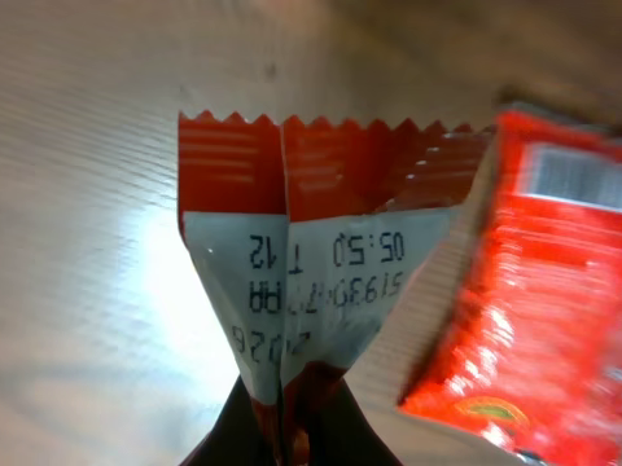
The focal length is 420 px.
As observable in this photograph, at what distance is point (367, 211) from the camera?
2.78 inches

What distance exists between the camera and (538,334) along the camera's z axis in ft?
0.593

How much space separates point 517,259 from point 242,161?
14.0 cm

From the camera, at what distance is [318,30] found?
0.165 m

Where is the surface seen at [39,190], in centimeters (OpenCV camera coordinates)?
(-12.5, -1.9, 18.3)

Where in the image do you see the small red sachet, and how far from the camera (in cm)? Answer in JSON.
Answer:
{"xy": [303, 246], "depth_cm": 6.7}

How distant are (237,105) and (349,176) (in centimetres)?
11.8

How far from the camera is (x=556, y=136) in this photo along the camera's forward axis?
0.169m

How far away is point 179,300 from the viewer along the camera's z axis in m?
0.206

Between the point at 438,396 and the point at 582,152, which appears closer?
the point at 582,152

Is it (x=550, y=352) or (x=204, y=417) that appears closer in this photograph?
(x=550, y=352)

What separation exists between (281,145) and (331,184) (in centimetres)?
1.0

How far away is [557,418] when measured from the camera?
0.649 ft

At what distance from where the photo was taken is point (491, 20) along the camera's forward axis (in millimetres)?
167

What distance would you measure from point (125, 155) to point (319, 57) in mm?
93

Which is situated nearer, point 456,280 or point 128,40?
point 128,40

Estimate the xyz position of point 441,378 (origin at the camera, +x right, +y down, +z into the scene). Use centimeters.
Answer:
(6.1, 6.9, 20.2)

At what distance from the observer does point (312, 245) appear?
2.65 inches
